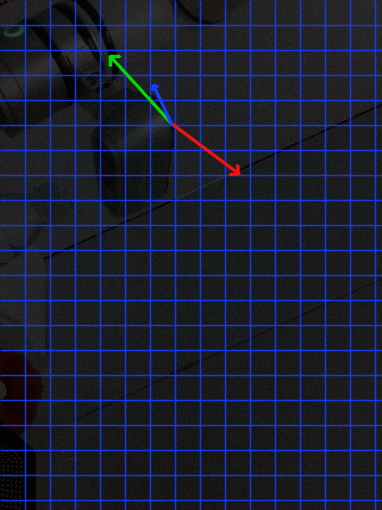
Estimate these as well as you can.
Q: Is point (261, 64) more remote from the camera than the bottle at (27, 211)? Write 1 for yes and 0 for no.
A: 1
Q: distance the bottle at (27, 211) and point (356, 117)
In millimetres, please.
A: Straight line: 735 mm.
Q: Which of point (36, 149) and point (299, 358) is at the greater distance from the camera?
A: The farther one is point (36, 149).
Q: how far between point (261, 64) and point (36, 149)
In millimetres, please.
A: It comes to 413 mm.
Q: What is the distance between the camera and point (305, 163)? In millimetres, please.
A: Roughly 864 mm.
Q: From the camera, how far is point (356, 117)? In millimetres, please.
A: 918 mm.
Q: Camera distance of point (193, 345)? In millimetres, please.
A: Close to 633 mm.
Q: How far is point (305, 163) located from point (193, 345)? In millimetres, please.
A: Looks like 418 mm.
